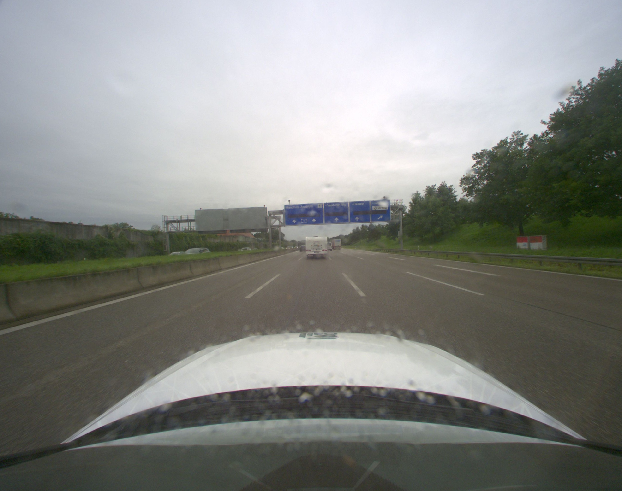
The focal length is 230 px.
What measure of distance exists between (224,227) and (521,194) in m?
51.8

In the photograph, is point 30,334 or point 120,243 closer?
point 30,334

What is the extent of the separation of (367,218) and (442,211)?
18.6m

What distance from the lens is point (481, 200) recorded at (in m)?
27.7

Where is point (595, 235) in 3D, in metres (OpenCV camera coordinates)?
(25.80, -0.81, 21.40)

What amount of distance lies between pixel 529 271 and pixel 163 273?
18.0 m

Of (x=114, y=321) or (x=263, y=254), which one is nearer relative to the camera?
(x=114, y=321)

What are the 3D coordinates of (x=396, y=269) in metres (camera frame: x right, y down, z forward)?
(4.77, 1.51, 13.76)

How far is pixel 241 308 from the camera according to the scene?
5.65 meters

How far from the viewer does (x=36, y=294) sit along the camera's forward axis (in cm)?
548

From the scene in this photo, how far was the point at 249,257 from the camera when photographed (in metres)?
22.5

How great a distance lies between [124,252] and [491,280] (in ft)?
176

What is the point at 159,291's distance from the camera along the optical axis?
8092mm

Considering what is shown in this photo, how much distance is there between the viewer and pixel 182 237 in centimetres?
6089

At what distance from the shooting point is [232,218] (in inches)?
2117

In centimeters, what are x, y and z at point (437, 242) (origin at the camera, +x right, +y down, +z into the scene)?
(2471, -29, 4709)

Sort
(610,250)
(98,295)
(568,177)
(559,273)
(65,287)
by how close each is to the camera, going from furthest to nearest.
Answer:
(568,177) → (610,250) → (559,273) → (98,295) → (65,287)

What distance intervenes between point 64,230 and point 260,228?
102 ft

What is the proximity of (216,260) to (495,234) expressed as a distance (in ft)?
129

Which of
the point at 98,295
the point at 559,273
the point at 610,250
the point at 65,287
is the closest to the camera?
the point at 65,287

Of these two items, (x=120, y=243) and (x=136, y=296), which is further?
(x=120, y=243)

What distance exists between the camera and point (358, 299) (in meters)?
6.52

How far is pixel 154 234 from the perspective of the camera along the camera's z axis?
52833mm
